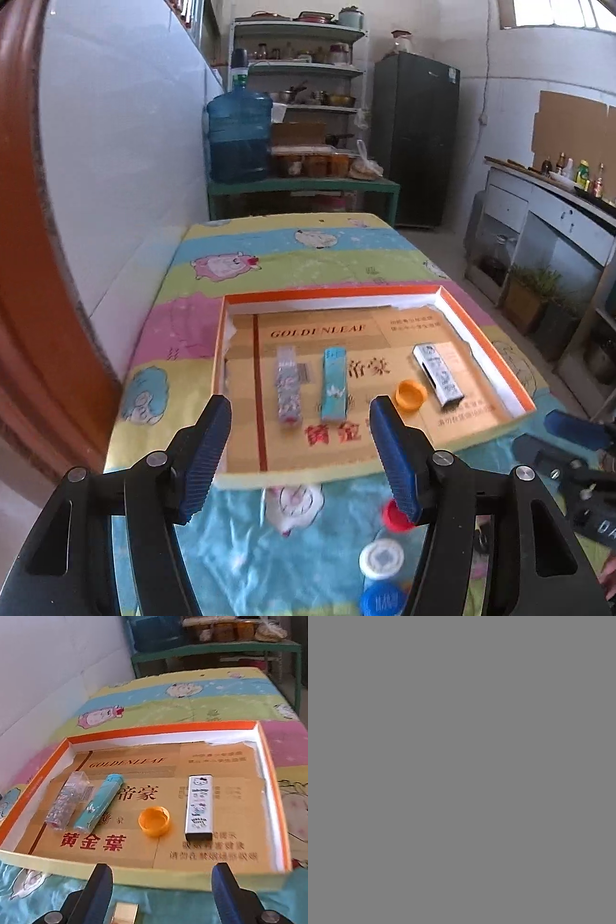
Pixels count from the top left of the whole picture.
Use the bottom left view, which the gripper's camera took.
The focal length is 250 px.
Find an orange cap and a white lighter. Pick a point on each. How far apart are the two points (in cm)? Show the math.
Orange cap: at (154, 822), depth ≈ 24.8 cm
White lighter: at (200, 806), depth ≈ 23.9 cm
Offset across the image ≈ 4.7 cm
Depth offset = 24.8 - 23.9 = 0.9 cm
Straight-line distance = sqrt(offset across the image^2 + depth offset^2) = sqrt(4.7^2 + 0.9^2) = 4.8 cm
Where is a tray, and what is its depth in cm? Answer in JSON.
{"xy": [272, 781], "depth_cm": 23.1}
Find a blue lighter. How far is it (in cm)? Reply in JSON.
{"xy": [97, 805], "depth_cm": 26.7}
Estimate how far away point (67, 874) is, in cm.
21.1
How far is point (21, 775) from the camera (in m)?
0.396
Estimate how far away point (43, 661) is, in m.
0.463
